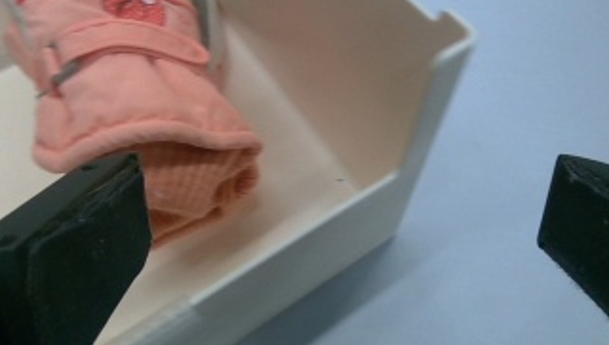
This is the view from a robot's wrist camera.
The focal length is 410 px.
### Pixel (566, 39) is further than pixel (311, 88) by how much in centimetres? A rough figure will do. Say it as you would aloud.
Five centimetres

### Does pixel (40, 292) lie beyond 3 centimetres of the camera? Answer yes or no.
Yes

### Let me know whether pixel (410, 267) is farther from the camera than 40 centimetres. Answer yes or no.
No

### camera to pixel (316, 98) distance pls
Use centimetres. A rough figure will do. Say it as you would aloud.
Twenty-four centimetres

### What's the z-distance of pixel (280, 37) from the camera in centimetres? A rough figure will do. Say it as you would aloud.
Twenty-five centimetres

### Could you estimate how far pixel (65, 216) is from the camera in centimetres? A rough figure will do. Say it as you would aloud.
Seven centimetres

